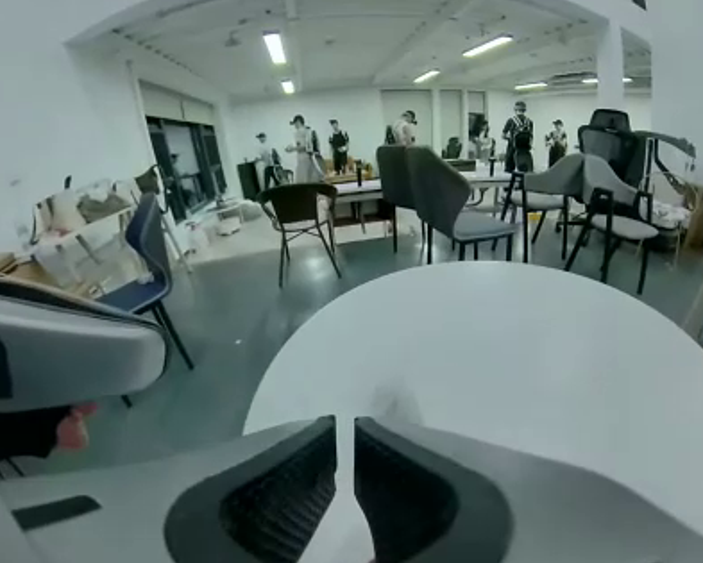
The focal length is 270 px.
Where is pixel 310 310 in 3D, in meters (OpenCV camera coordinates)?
(-0.248, 0.174, 1.616)

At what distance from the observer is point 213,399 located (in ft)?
3.454

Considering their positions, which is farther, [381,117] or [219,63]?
[381,117]

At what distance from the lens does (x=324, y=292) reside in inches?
70.55

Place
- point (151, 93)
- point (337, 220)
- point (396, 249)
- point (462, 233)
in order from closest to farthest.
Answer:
point (462, 233)
point (396, 249)
point (337, 220)
point (151, 93)

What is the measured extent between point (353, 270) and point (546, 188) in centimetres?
145.8

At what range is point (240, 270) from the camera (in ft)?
7.423

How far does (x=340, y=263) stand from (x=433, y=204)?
1040 millimetres

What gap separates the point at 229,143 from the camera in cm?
560.1

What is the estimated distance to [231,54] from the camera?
3504 mm

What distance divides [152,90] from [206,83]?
1793 mm

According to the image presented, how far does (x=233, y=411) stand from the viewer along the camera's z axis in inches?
39.06

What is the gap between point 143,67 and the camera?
2547 mm

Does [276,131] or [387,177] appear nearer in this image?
[387,177]

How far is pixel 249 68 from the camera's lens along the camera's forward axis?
4.317 meters

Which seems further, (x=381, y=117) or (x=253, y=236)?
(x=381, y=117)

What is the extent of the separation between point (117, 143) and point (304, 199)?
2.586 metres

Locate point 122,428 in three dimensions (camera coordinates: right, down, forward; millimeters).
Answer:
(-1013, 657, 886)

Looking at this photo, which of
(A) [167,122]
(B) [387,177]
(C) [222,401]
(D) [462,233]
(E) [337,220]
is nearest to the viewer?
(C) [222,401]

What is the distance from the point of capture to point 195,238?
3129 millimetres

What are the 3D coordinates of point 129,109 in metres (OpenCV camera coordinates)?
(-2.689, -2.123, 2.393)

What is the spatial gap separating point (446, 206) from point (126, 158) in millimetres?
3432

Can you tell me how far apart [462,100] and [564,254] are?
5.378m
